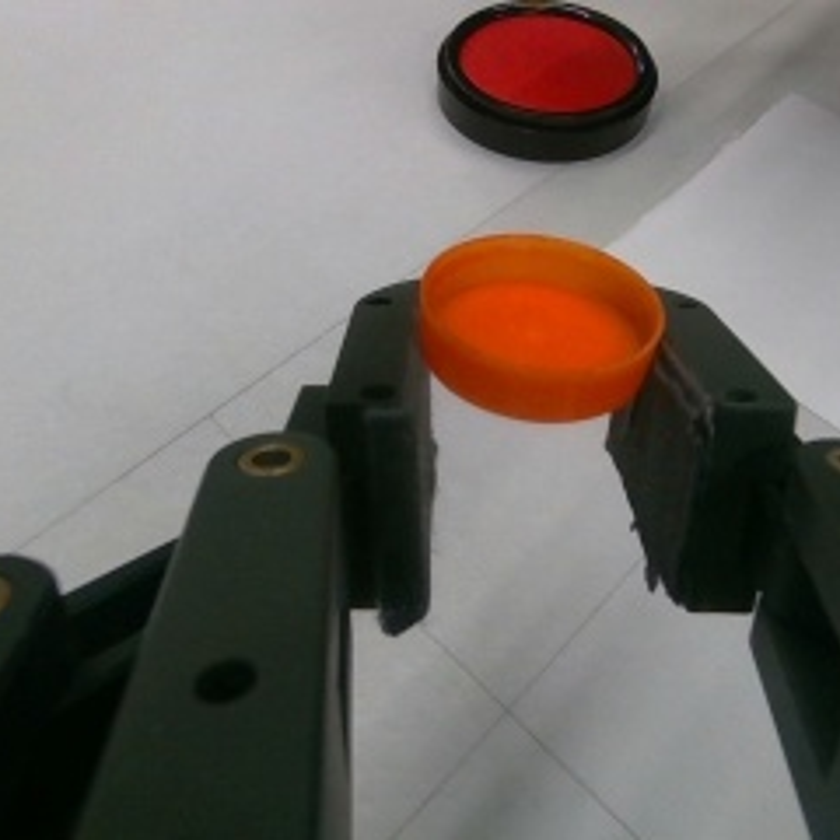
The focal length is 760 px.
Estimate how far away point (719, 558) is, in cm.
9.0
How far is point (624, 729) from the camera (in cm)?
13.7
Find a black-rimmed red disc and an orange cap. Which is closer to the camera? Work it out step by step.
Black-rimmed red disc: at (547, 71), depth ≈ 23.3 cm
Orange cap: at (526, 306), depth ≈ 10.8 cm
Compare the depths: 10.8 < 23.3
Closer: orange cap
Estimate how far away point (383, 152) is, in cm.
22.5
